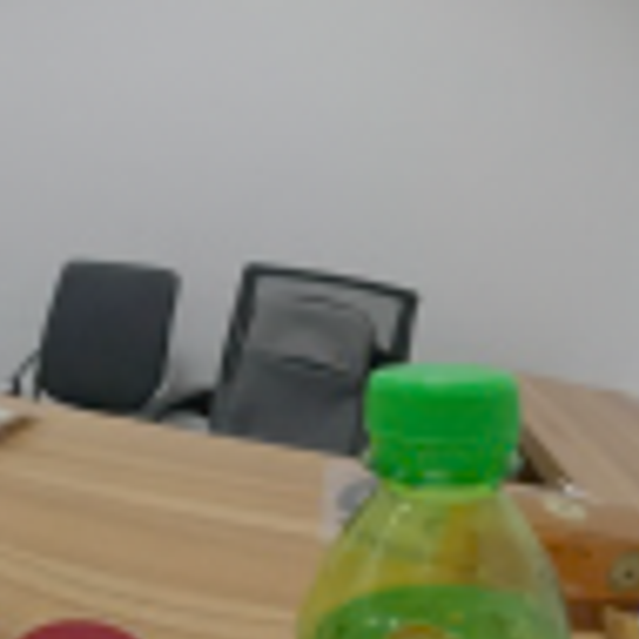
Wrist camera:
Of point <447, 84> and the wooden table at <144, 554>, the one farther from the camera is point <447, 84>.
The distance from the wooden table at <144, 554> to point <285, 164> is 1.40 meters.
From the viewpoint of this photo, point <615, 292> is 1.61 meters away.
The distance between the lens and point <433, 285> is 1.64 meters.
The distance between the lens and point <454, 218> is 1.62 meters.
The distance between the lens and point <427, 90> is 1.60 meters.
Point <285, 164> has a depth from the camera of 1.64 meters.
